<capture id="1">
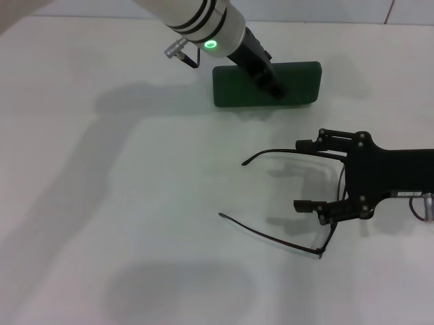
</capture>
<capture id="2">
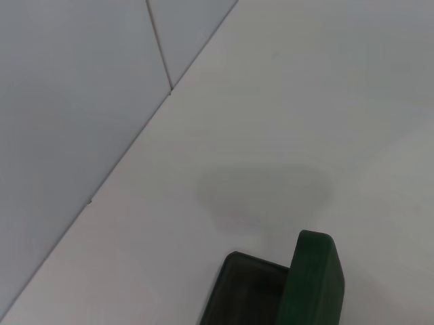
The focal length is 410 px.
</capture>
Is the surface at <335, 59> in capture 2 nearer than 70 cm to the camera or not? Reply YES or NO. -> YES.
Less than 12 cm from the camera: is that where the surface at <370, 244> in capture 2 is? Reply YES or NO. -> NO.
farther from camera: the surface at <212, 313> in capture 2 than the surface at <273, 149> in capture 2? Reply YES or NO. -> NO.
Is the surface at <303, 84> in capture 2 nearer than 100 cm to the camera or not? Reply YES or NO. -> YES.
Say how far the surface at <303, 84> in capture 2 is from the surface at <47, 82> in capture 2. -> They're about 23.5 cm apart.
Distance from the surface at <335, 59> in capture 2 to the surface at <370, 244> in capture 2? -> Around 20.2 cm.
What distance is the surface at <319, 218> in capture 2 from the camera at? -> That's 31.3 cm.
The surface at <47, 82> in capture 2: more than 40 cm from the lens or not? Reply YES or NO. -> NO.
